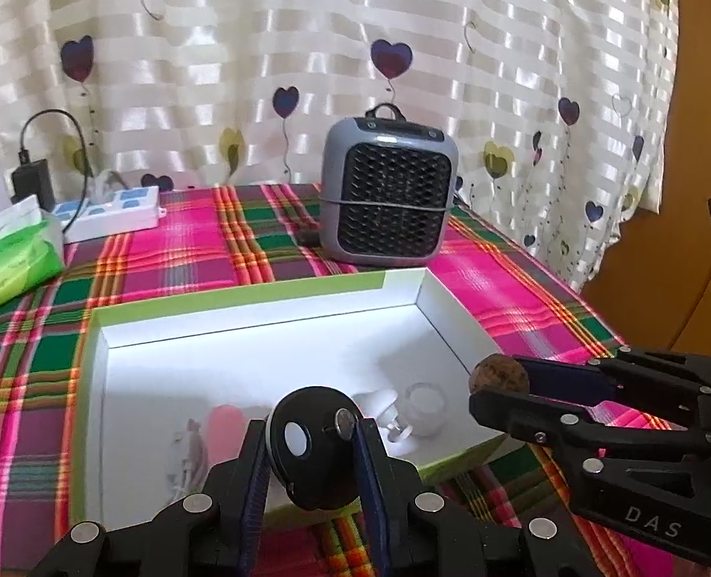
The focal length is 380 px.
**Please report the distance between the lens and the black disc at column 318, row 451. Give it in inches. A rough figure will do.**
4 inches

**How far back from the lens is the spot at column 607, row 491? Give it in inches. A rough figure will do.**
3 inches

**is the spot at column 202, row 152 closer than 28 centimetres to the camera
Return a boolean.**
false

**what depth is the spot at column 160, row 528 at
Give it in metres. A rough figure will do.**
0.06 metres

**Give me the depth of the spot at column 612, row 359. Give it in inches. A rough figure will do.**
6 inches

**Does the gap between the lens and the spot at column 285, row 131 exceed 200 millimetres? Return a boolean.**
true

